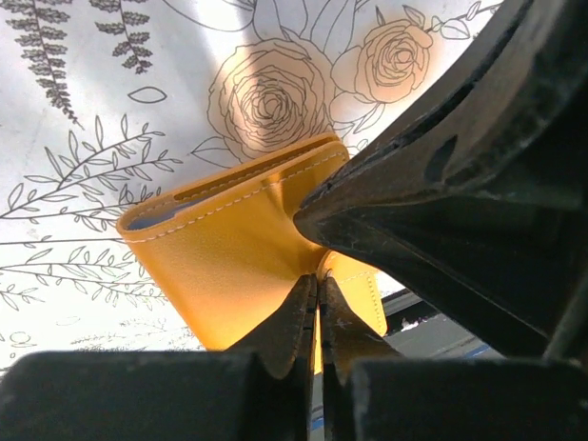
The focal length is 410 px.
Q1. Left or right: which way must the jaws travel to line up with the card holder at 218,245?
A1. left

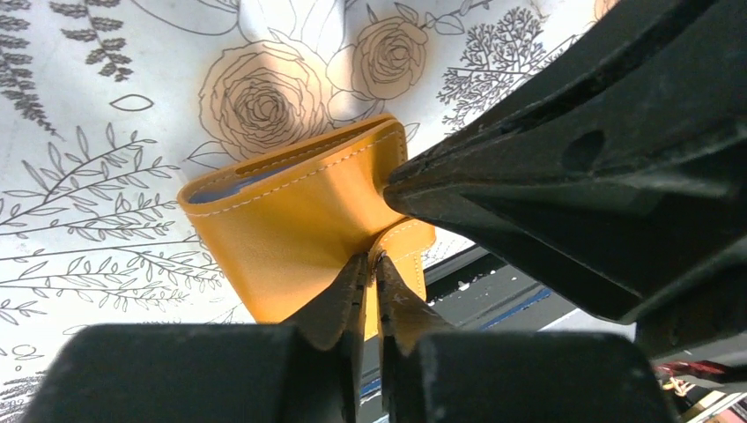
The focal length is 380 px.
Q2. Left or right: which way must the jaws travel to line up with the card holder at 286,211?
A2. left

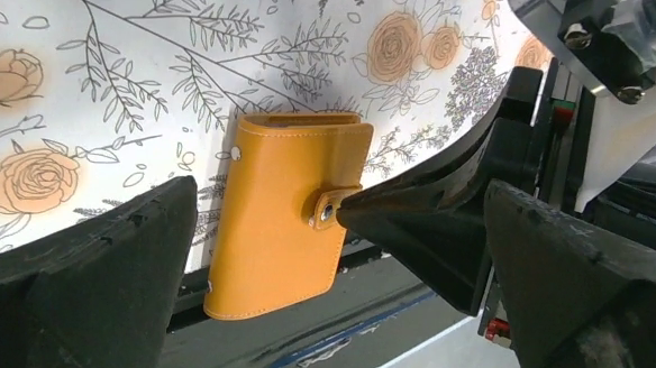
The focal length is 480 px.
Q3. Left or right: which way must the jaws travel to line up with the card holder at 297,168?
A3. left

